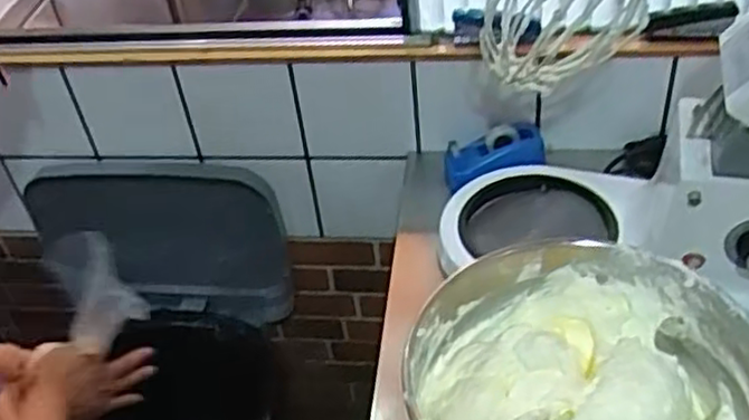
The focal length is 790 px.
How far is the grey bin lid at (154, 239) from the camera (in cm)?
117.5
